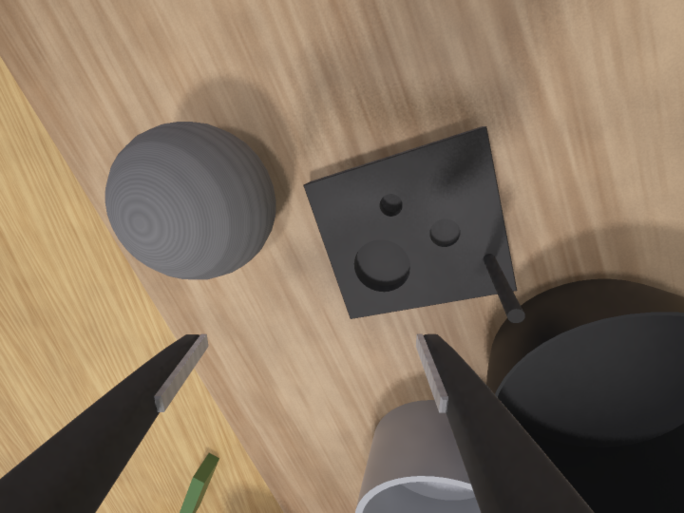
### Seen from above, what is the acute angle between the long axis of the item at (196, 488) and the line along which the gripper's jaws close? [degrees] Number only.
66

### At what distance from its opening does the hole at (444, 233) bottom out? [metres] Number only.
0.004

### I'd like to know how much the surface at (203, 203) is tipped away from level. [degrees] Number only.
38

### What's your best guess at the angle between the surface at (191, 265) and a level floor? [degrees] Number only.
38

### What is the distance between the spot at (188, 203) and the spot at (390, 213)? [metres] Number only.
0.093

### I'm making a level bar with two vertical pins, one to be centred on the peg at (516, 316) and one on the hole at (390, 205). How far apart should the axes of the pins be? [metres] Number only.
0.053

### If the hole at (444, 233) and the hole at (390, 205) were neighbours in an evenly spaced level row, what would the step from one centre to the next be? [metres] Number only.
0.029

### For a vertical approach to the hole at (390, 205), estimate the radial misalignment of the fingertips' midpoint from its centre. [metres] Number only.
0.028

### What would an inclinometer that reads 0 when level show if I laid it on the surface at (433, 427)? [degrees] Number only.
86

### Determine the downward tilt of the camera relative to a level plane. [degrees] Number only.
65

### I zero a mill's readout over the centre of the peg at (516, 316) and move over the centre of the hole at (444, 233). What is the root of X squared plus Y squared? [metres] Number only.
0.024

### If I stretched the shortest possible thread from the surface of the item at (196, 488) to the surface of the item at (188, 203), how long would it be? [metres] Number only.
0.195

